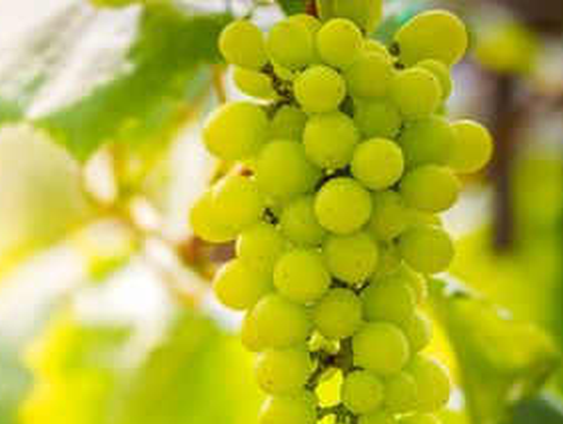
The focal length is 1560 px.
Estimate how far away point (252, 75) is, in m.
0.350
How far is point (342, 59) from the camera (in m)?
0.337
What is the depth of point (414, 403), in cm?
34.4
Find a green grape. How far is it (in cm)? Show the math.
Location: (432, 39)
Endpoints: (394, 41), (464, 35)
Span in pixels = √((464 - 394)² + (41 - 35)²) = 70 px
True span ≈ 1.6 cm
Depth = focal length · true span / span in pixels = 1560 · 1.6 / 70 = 35.7 cm
